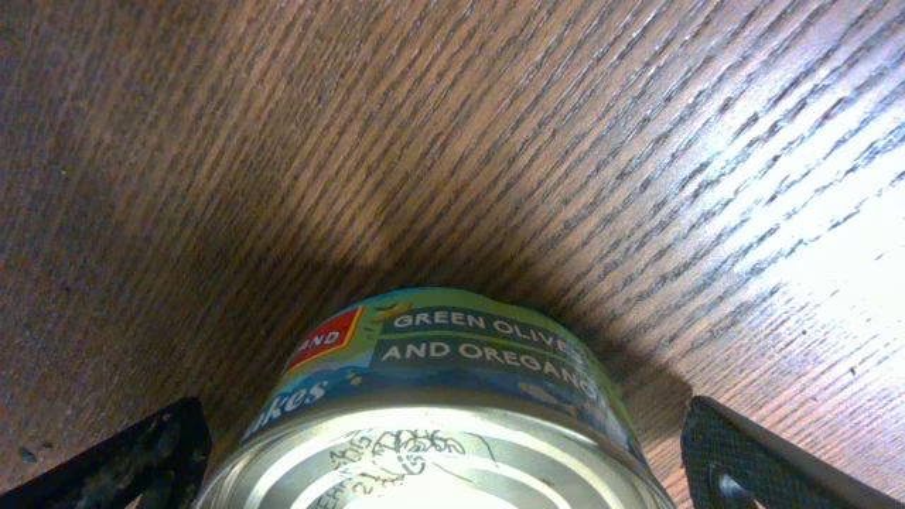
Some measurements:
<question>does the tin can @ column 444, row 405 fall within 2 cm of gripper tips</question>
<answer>no</answer>
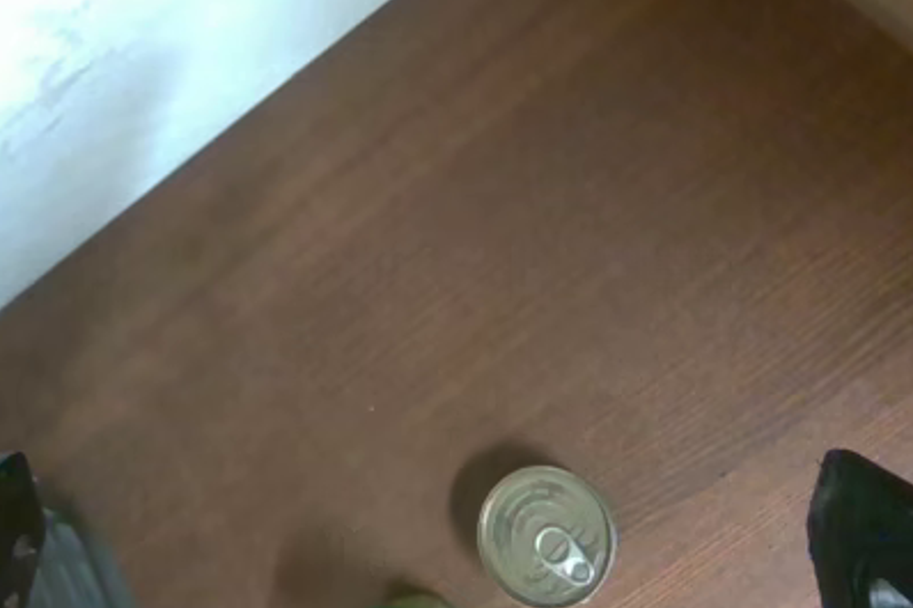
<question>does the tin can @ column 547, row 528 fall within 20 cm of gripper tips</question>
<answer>no</answer>
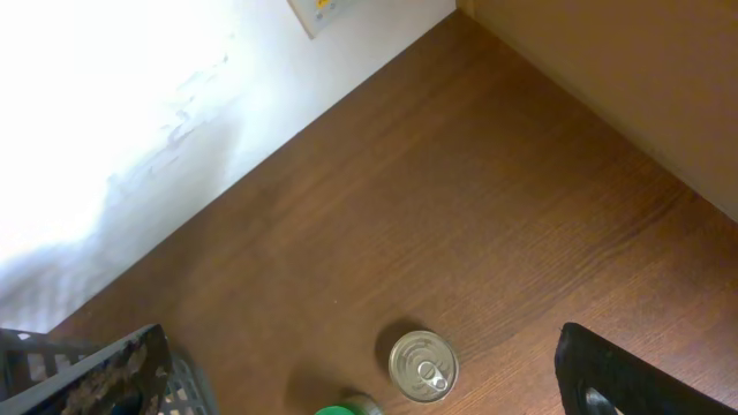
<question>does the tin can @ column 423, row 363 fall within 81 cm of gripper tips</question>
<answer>yes</answer>
